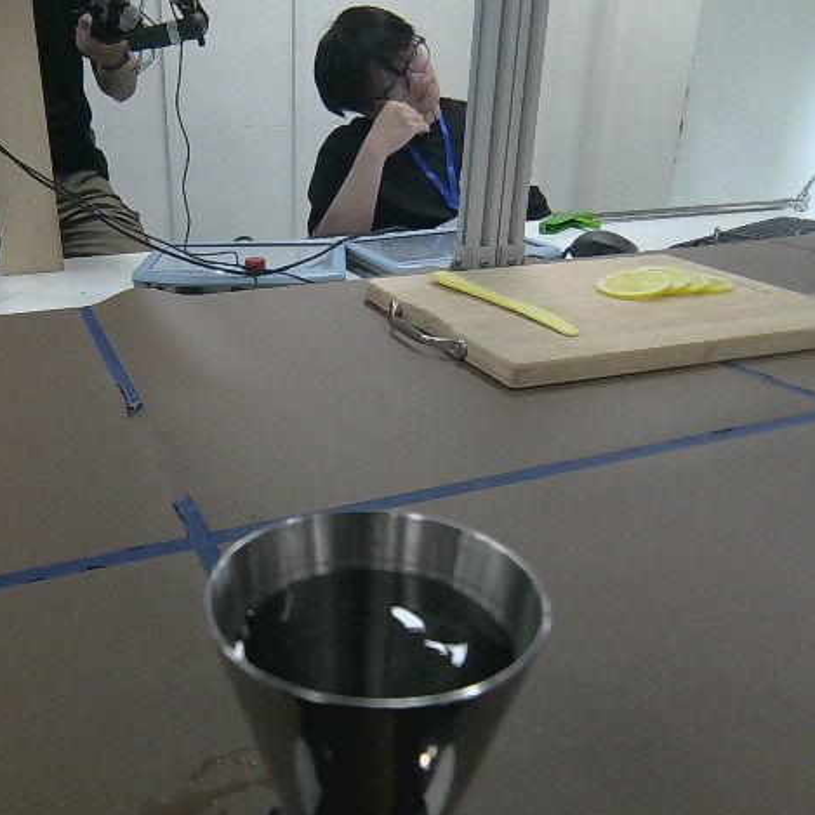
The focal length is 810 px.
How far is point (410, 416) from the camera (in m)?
0.48
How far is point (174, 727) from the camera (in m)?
0.26
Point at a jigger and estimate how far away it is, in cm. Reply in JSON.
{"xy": [376, 635], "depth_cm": 20.7}
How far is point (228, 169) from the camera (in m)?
2.62
